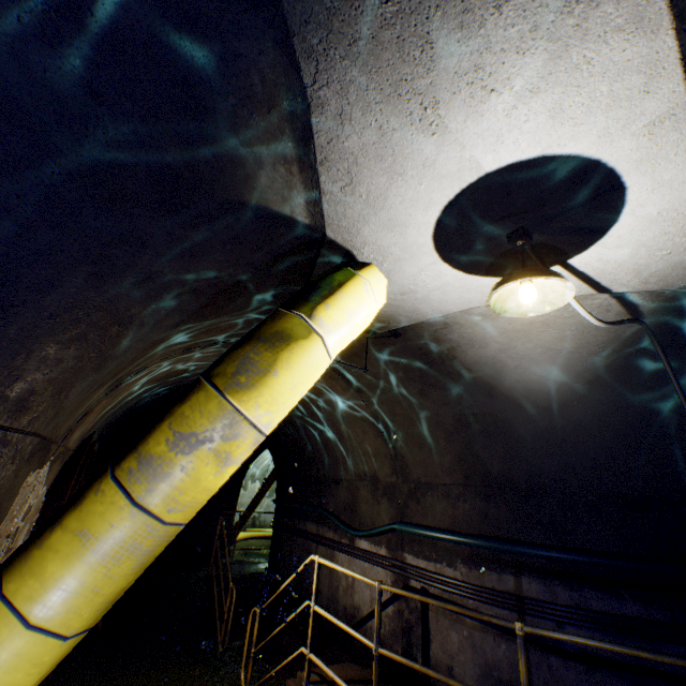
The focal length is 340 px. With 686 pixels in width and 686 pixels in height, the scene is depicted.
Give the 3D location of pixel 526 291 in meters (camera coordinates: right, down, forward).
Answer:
(1.13, -0.32, 2.10)

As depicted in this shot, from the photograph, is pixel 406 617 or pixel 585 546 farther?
pixel 406 617

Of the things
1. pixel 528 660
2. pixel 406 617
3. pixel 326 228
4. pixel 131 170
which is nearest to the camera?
pixel 131 170

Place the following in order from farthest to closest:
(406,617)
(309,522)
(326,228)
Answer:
(309,522) → (406,617) → (326,228)

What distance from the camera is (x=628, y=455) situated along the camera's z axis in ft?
11.9

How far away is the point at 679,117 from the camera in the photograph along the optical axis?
156cm

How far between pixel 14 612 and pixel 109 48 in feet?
6.89

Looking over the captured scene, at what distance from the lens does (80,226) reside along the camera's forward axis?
5.86 feet

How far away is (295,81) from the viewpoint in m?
1.65

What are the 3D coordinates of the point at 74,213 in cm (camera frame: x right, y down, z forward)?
(-135, -65, 173)

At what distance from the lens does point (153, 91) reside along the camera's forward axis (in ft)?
5.01

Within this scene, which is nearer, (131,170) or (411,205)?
(131,170)

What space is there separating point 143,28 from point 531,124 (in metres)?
1.73

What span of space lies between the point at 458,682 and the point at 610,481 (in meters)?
2.47

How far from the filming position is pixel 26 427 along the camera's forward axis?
2.29 metres

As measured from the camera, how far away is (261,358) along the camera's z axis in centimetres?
155

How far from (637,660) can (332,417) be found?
465 centimetres

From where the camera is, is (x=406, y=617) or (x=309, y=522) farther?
(x=309, y=522)

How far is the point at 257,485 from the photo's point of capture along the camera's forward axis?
17.8m

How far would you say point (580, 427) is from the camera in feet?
12.3

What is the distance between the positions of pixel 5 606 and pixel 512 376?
407 centimetres

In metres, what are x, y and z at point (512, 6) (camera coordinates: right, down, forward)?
(0.63, -1.24, 1.26)

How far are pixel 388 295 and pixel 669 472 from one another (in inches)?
136
